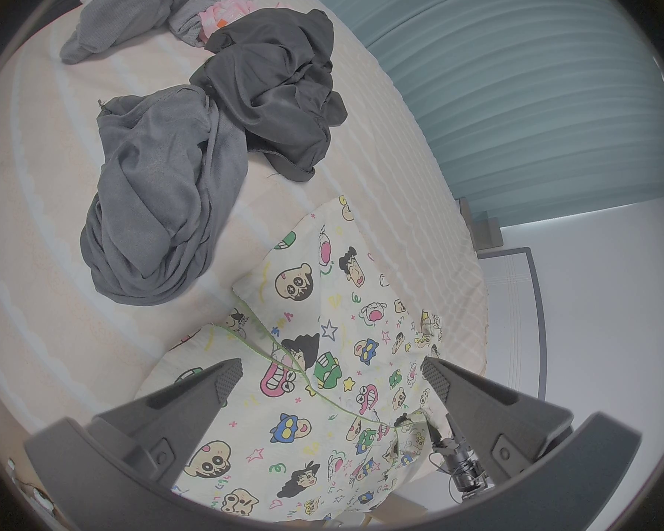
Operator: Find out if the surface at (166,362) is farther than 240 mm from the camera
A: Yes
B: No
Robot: B
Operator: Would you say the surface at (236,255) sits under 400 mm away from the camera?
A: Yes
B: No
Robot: A
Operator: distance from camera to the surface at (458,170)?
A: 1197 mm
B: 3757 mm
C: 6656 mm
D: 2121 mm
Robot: A
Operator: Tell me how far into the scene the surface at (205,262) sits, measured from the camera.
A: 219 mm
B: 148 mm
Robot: B
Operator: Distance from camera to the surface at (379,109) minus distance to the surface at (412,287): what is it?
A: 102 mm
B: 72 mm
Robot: B
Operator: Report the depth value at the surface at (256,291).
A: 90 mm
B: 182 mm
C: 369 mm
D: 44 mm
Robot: B
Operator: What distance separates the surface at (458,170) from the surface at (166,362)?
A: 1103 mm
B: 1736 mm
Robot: B
